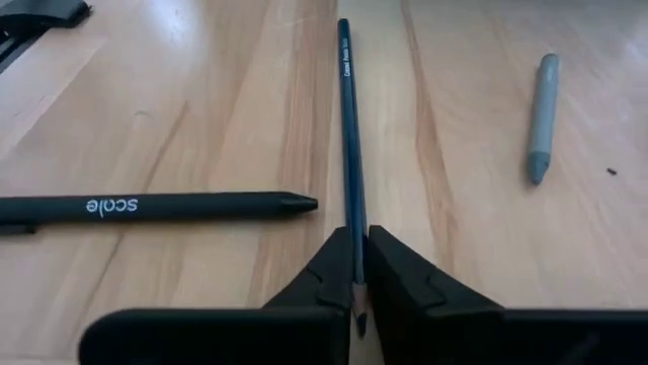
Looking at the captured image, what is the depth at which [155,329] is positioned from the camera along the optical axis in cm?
3.2

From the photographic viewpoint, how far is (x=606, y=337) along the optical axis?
3.3cm

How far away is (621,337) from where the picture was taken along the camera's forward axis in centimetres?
3.3

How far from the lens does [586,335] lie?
33 millimetres

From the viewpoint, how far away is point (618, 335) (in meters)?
0.033
